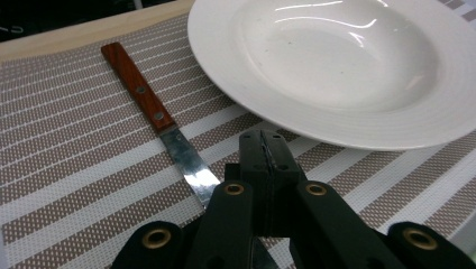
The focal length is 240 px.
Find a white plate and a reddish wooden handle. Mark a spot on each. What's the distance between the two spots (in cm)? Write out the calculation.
White plate: at (350, 70), depth ≈ 19.0 cm
Reddish wooden handle: at (115, 53), depth ≈ 18.7 cm
Offset across the image ≈ 18.4 cm
Depth offset = 19.0 − 18.7 = 0.3 cm
Total distance = √(offset across the image² + depth offset²) = √(18.4² + 0.3²) = 18.4 cm
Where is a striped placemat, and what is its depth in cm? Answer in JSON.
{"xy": [93, 182], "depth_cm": 13.6}
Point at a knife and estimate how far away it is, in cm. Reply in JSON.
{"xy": [202, 181], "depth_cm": 13.8}
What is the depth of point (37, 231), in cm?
12.1
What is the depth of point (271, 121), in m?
0.124
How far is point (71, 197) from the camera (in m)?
0.131
